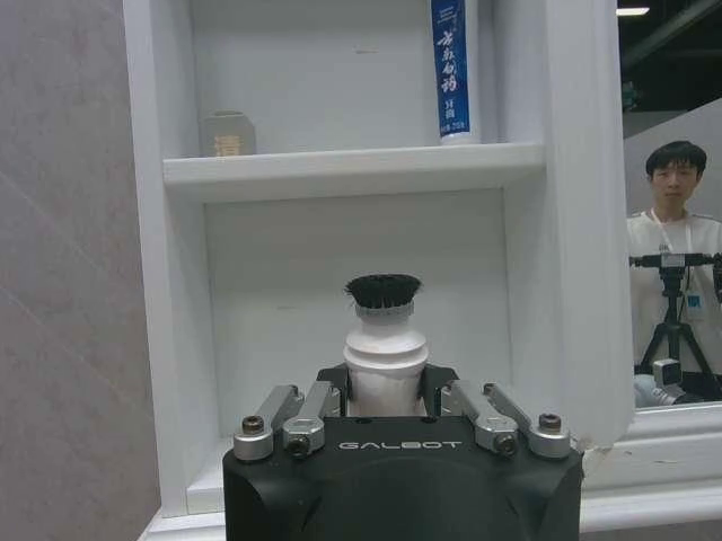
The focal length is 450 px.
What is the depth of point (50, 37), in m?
0.353
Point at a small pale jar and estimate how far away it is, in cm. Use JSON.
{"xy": [227, 134], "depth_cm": 32.0}
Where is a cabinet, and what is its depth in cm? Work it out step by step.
Pixel: (340, 169)
Edge pixels: (142, 261), (623, 226)
Size in pixels = sqrt((623 - 142)**2 + (261 - 226)**2) = 482 px
True size ~ 29.9 cm
Depth = focal length * true size / size in pixels = 450 * 29.9 / 482 = 27.9 cm
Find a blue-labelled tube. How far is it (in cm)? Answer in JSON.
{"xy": [450, 68], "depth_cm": 35.0}
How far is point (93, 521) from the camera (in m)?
0.350
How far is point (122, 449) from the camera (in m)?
0.351
